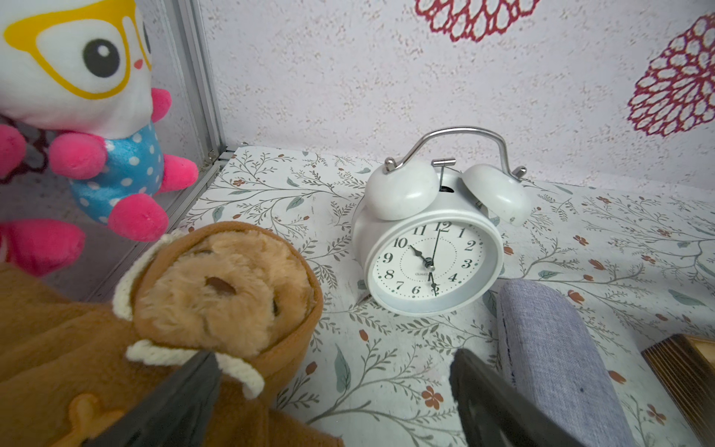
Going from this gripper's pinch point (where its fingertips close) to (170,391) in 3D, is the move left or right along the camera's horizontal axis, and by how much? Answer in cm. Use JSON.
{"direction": "left", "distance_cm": 5.1}

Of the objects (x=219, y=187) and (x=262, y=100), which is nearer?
(x=219, y=187)

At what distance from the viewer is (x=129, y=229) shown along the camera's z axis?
0.213 metres

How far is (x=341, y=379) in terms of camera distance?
0.599 ft

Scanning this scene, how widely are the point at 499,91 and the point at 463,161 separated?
0.349ft

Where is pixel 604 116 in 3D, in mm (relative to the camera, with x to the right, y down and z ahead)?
(397, -147, 375)

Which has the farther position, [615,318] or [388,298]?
[615,318]

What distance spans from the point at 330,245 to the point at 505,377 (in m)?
0.186

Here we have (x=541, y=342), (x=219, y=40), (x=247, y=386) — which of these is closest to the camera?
(x=247, y=386)

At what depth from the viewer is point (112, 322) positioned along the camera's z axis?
0.118 m

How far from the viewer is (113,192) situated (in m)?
0.201

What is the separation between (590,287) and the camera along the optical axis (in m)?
0.261

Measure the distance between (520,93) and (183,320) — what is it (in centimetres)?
47.4

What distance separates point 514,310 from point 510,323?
1.1 centimetres

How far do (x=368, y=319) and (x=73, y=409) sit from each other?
0.575ft

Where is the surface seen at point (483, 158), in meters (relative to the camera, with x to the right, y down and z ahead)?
(0.245, -0.101, 0.426)

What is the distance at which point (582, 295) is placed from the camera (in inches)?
10.00

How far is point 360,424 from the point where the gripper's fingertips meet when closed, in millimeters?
104

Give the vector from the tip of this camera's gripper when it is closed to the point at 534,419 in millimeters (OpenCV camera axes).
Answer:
(42, -10, -41)

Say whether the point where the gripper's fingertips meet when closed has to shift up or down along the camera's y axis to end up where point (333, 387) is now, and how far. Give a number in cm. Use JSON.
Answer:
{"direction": "down", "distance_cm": 6.1}

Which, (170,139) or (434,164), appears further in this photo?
(170,139)

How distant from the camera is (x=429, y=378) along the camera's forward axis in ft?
0.612

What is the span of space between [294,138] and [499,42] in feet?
1.068

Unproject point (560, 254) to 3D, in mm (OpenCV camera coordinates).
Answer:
(259, 37, 293)

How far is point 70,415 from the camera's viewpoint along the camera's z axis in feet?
0.296

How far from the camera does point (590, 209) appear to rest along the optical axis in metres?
0.361

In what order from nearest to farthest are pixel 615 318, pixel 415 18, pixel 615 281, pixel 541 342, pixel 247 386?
pixel 247 386, pixel 541 342, pixel 615 318, pixel 615 281, pixel 415 18
